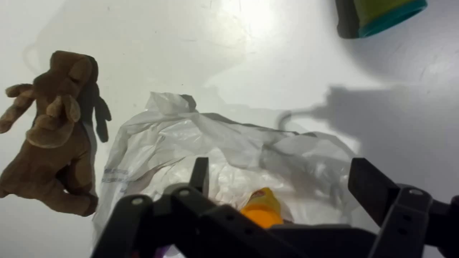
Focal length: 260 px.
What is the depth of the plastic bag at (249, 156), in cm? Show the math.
Real span ≈ 25.8 cm
Endpoints: (105, 166), (346, 151)
Apparent span = √((346 − 105)² + (166 − 151)²) = 241 px
Depth = focal length × real span / apparent span = 260 × 25.8 / 241 = 27.8 cm
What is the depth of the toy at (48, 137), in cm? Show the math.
Real span ≈ 17.0 cm
Endpoints: (48, 70), (48, 206)
Apparent span = 206 − 70 = 136 px
Depth = focal length × real span / apparent span = 260 × 17.0 / 136 = 32.5 cm
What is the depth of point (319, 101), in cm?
27.9
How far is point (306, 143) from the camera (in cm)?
23.9
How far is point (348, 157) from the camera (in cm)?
24.6
